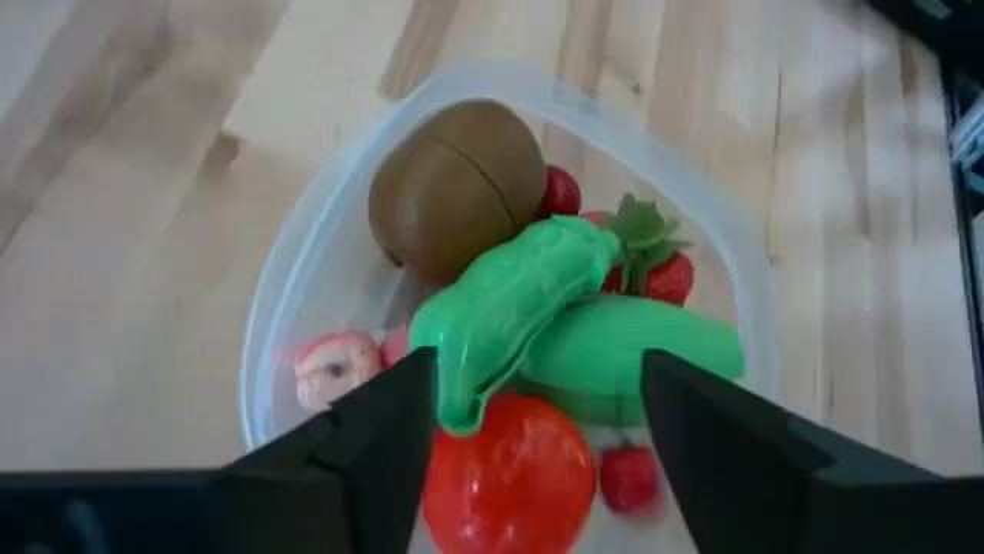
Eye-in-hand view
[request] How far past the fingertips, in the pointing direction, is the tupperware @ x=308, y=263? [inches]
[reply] 2.7 in
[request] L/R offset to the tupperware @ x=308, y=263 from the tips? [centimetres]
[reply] 7.6 cm left
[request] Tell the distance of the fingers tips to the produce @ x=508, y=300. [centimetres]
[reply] 2.6 cm
